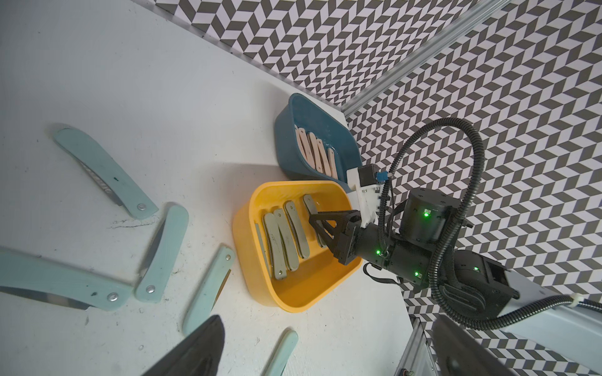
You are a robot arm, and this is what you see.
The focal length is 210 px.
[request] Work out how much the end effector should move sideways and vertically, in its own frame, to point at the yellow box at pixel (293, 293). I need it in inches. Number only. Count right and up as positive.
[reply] -1.5, -7.0
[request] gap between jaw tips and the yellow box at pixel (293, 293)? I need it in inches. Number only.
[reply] 9.8
